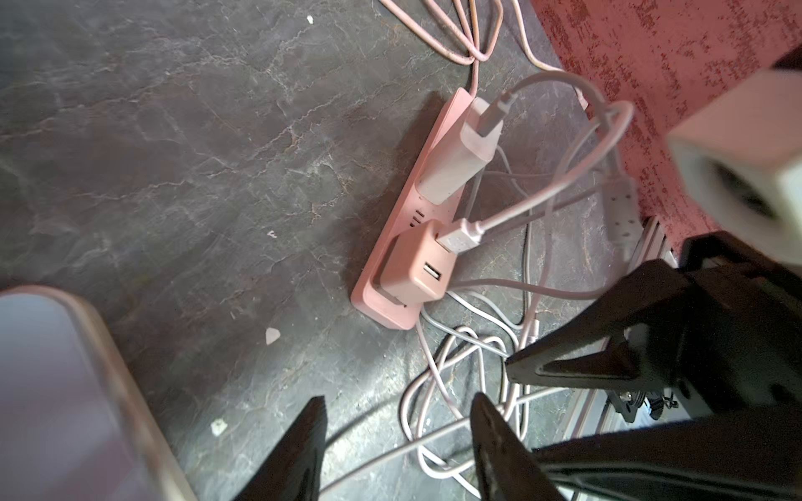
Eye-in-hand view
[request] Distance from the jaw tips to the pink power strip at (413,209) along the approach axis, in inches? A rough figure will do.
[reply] 6 in
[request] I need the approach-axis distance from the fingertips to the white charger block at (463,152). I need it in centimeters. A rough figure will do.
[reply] 12 cm
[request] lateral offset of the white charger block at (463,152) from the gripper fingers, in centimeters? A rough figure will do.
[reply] 4 cm to the right
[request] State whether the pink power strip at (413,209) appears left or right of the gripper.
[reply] Right
